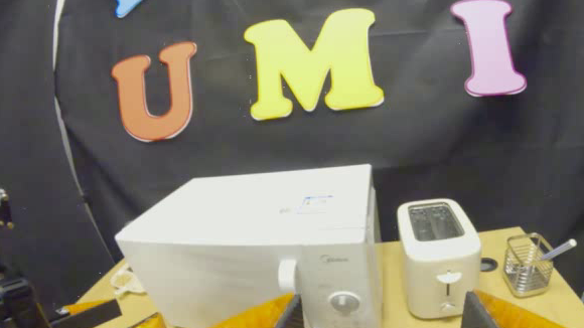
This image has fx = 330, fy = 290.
How far is the white toaster at pixel (439, 258) from where the picture was taken (inches)? Round it.
Roughly 17 in.
At what distance from the camera does the microwave oven at pixel (257, 246) appear (inches)? Round it.
The microwave oven at pixel (257, 246) sits about 16 in away.
How far is pixel (443, 128) from where the picture was taken (inches)? Round it.
Looks like 30 in.
Estimate, in the real 3D scene, the distance from the white toaster at pixel (439, 258) to the microwave oven at pixel (257, 246). Measure in inches. Round it.
Looks like 10 in.
quick check: pixel (435, 246) or pixel (132, 139) closer to cam?
Going with pixel (435, 246).
Determine whether pixel (338, 203) is positioned at a distance of less than 30 in from the camera.
yes
